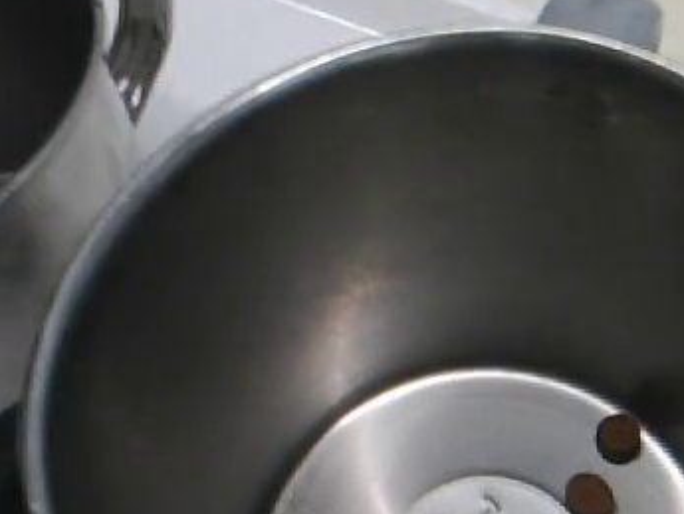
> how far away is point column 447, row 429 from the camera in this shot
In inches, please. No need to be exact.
Point column 447, row 429 lies at roughly 5 inches from the camera.
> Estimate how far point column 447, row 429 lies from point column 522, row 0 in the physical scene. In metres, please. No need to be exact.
Measured in 3D, the distance from point column 522, row 0 to point column 447, row 429 is 0.19 metres.
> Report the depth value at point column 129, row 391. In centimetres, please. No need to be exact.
From the lens, point column 129, row 391 is about 10 centimetres away.
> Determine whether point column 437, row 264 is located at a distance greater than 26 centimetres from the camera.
no
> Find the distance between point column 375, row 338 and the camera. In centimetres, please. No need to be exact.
From the viewpoint of this photo, point column 375, row 338 is 13 centimetres away.
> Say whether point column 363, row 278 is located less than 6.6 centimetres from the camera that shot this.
no
